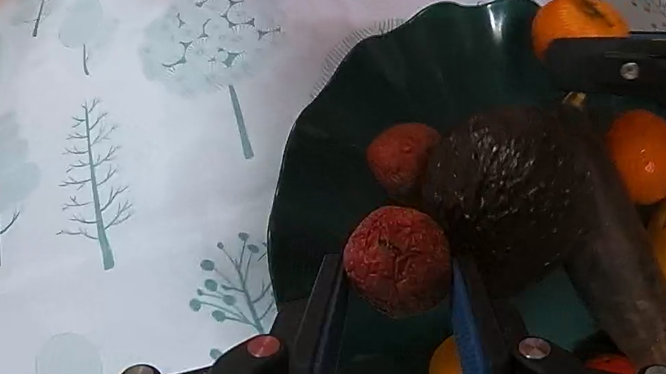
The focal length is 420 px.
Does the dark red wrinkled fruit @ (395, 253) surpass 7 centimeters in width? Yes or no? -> No
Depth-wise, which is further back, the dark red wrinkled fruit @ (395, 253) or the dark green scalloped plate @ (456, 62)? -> dark green scalloped plate
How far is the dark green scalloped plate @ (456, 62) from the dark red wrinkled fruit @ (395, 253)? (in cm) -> 11.5
